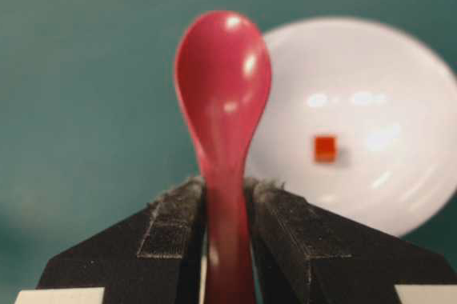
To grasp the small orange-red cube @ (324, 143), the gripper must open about 1.4 centimetres.
